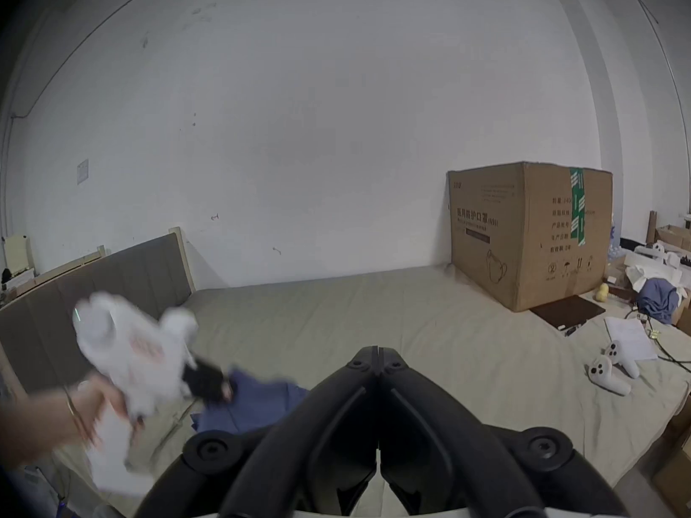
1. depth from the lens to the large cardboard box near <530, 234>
64.2cm
